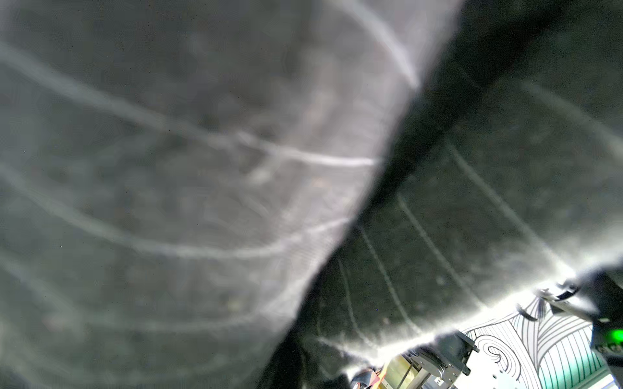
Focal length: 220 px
**Question:** The surface at column 312, row 316 or the surface at column 506, row 318: which one is nearer the camera? Reply in plain English.
**Answer:** Out of the surface at column 312, row 316 and the surface at column 506, row 318, closest to the camera is the surface at column 312, row 316.

**Question:** The surface at column 336, row 337 or the surface at column 520, row 360: which one is nearer the camera? Reply in plain English.
**Answer:** Out of the surface at column 336, row 337 and the surface at column 520, row 360, closest to the camera is the surface at column 336, row 337.

**Question:** Let me check the distance from the surface at column 336, row 337 to the surface at column 310, row 329. Answer in millimetres. Reply in plain English.
**Answer:** The 3D distance between the surface at column 336, row 337 and the surface at column 310, row 329 comes to 11 mm.

**Question:** Is the camera more than 200 mm away from the surface at column 287, row 360?
**Answer:** no

